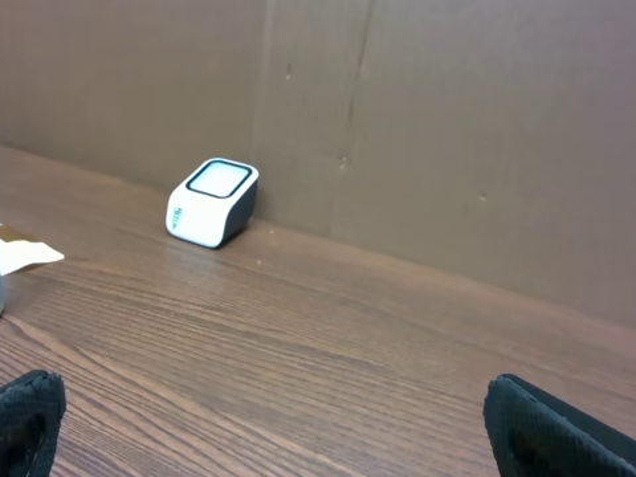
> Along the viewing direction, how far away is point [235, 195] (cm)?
56.9 cm or so.
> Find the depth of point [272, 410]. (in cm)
33.8 cm or so.
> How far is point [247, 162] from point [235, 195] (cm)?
12.5 cm
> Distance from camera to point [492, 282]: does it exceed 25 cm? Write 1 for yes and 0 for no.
1
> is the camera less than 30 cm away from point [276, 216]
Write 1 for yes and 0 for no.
0
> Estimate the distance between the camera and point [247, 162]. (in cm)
Looks like 67.7 cm.
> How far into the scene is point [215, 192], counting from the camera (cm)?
Roughly 57.1 cm from the viewpoint.
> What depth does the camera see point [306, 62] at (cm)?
The depth is 59.6 cm.
